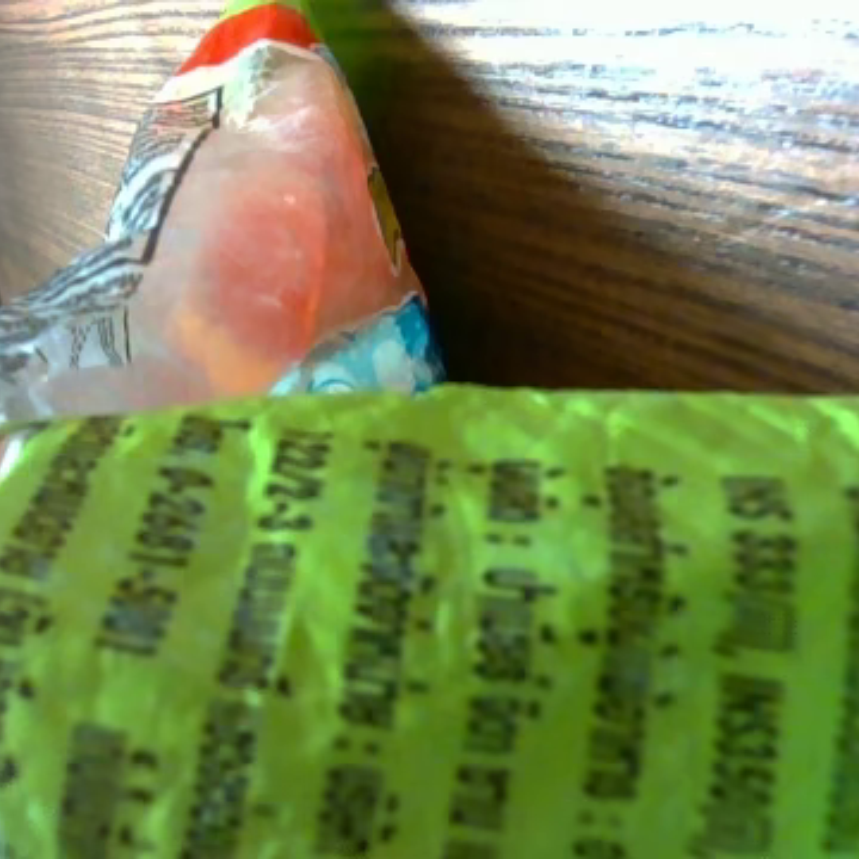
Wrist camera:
the pale green packet depth from viewpoint: 43 mm.
left/right shift for the pale green packet: Right by 17 mm.
the pale green packet vertical alignment error from the gripper's centerline, hand camera: Up by 43 mm.
